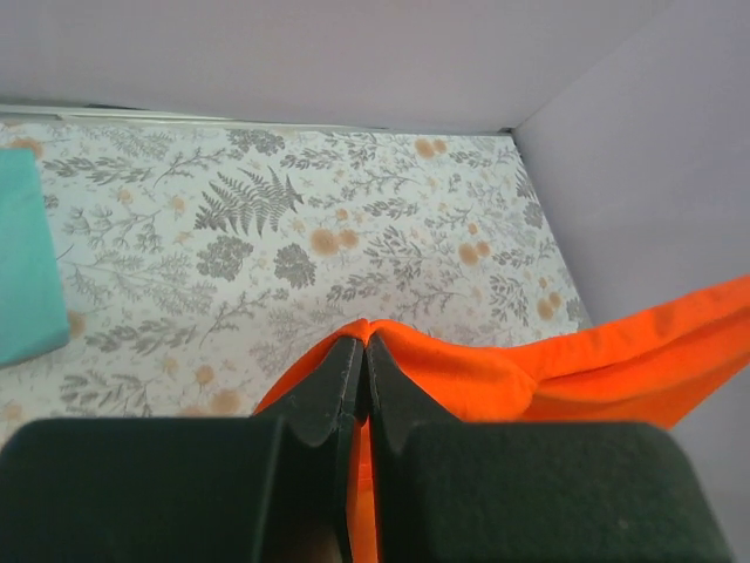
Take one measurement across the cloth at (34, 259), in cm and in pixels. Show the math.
Real size ≈ 18.9 cm
Edge pixels: (34, 162), (34, 355)
Size in the image = 355 − 162 = 193 px
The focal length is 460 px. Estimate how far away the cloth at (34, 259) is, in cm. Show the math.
Depth = focal length × real size / size in the image = 460 × 18.9 / 193 = 45.0 cm
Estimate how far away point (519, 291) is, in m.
0.798
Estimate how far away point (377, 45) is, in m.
0.593
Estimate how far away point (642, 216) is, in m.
0.799
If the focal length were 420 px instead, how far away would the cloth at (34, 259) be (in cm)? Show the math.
Depth = focal length × real size / size in the image = 420 × 18.9 / 193 = 41.1 cm
